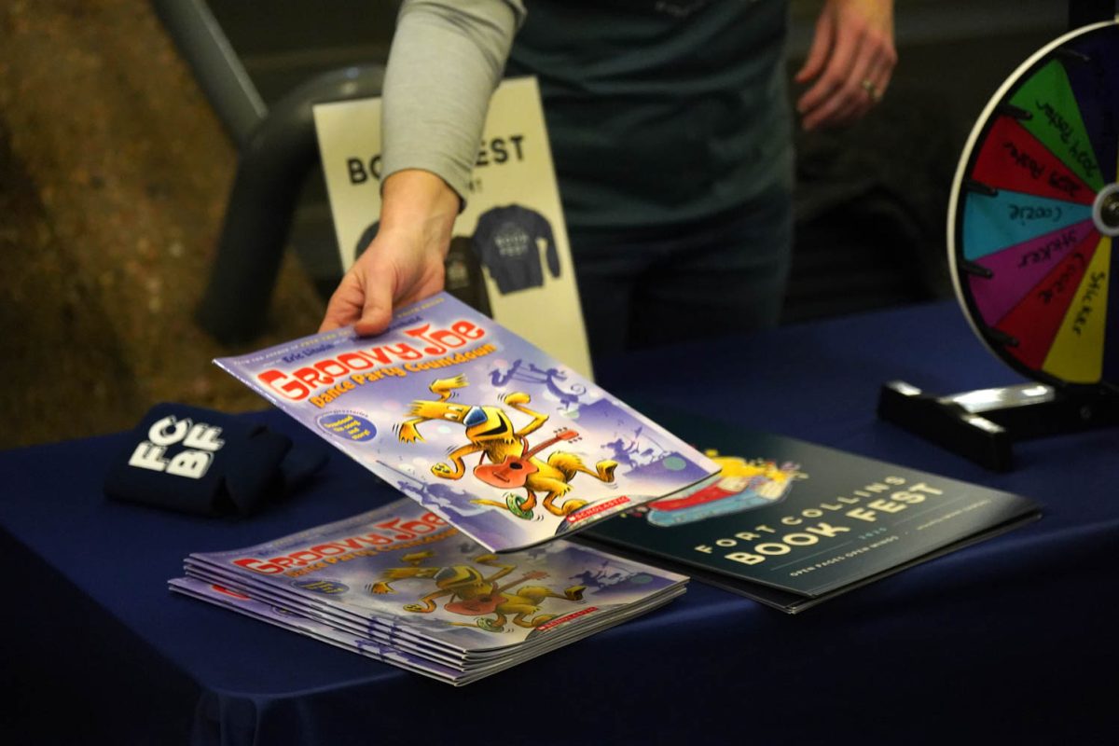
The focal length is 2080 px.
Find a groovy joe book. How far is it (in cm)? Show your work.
Position in the image: (475, 422)
Edges: (214, 360), (707, 481)
Size in pixels = sqrt((707 - 214)**2 + (481 - 360)**2) = 508 px
Physical size ~ 29.5 cm
Distance = focal length * physical size / size in pixels = 2080 * 29.5 / 508 = 120.8 cm
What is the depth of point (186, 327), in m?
2.194
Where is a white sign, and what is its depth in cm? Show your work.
Position in the image: (489, 223)
Edges: (319, 104), (589, 357)
Size in pixels = sqrt((589 - 319)**2 + (357 - 104)**2) = 370 px
Physical size ~ 29.0 cm
Distance = focal length * physical size / size in pixels = 2080 * 29.0 / 370 = 163.0 cm
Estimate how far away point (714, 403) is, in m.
1.593
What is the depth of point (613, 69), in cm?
169.3
